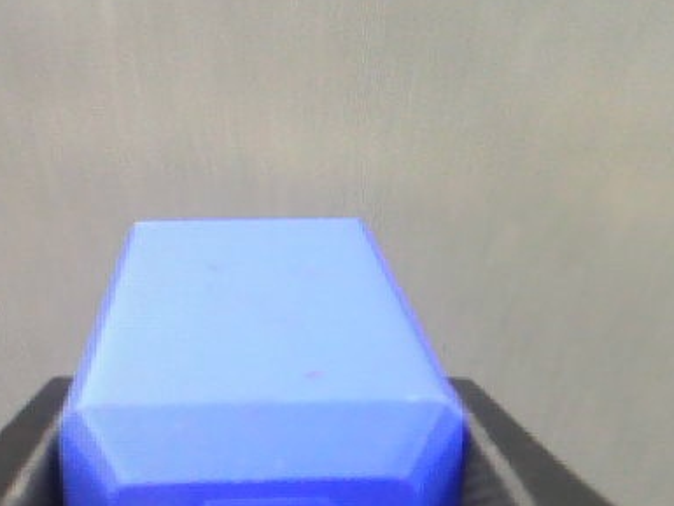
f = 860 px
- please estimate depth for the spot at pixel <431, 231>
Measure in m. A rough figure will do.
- Around 0.39 m.
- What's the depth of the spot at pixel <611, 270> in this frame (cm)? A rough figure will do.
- Around 38 cm.
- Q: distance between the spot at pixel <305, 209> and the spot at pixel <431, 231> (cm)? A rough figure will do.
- Around 6 cm.
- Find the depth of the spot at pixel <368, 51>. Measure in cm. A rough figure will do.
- Around 43 cm.
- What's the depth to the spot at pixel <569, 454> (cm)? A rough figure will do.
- Around 35 cm.
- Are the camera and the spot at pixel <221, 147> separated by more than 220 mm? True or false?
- True.
